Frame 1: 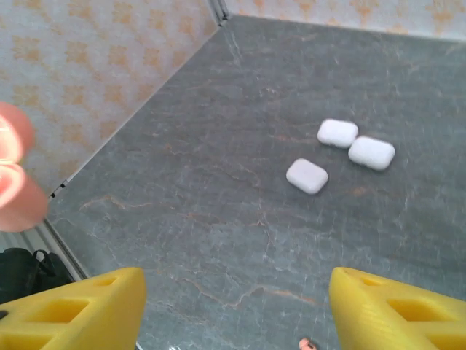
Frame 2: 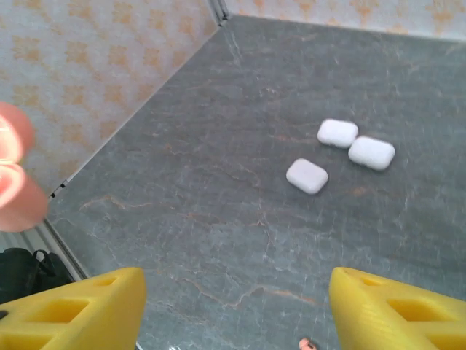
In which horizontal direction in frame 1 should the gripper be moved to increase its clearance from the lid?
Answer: Right
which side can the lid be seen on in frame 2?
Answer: Left
